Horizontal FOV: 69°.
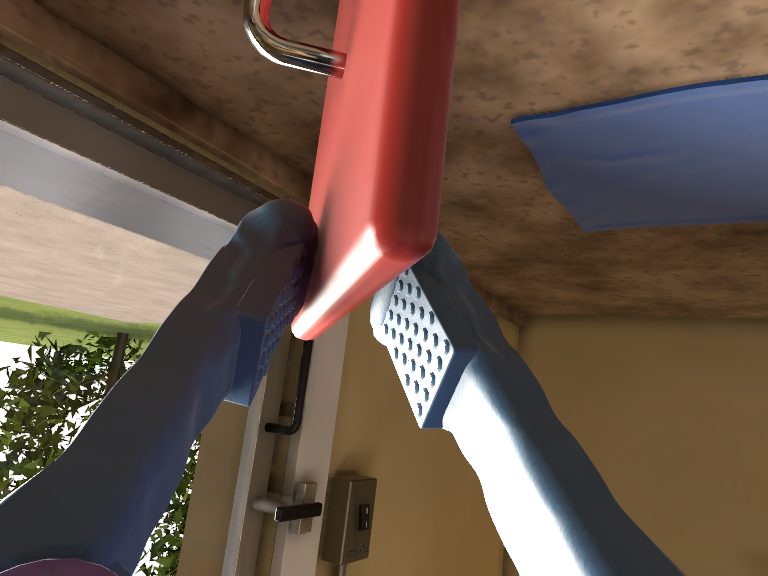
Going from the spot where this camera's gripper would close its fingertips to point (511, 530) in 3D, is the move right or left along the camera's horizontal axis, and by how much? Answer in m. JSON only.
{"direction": "right", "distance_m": 0.030}

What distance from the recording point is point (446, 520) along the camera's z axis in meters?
1.096

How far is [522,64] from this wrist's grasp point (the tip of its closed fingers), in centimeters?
37.8

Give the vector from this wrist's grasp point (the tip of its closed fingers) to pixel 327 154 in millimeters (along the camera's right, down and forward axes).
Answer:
(-5, -29, 6)

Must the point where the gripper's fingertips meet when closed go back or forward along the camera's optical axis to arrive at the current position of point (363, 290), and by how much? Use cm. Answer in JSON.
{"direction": "back", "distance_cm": 4.6}

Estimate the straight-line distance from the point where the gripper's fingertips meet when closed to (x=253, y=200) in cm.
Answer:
58.8

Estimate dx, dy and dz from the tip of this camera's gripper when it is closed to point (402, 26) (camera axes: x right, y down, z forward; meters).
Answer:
(0.012, -0.028, -0.064)

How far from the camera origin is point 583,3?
14.85 inches

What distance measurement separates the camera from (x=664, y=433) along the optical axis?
124.5 cm

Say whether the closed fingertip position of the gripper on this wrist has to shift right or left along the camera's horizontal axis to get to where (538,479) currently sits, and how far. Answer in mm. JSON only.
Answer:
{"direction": "right", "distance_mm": 33}

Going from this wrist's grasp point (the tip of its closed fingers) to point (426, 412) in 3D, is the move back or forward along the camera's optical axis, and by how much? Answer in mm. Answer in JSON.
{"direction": "back", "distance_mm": 25}

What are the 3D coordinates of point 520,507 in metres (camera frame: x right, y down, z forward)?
(0.021, 0.034, 0.088)

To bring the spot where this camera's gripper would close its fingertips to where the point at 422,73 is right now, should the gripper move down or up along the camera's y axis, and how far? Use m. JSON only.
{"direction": "up", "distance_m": 0.022}

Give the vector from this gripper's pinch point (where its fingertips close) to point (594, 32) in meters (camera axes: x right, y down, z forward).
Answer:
(0.160, -0.178, 0.268)

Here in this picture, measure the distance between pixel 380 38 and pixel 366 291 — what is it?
0.037m

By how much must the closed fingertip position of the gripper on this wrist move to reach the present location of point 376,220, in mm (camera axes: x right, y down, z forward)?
(8, -3, -69)

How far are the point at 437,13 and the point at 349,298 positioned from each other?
4.6 cm

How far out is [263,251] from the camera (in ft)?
0.364

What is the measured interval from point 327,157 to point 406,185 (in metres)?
0.078

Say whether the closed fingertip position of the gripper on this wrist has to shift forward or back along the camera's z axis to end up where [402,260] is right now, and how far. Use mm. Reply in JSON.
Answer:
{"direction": "back", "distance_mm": 67}
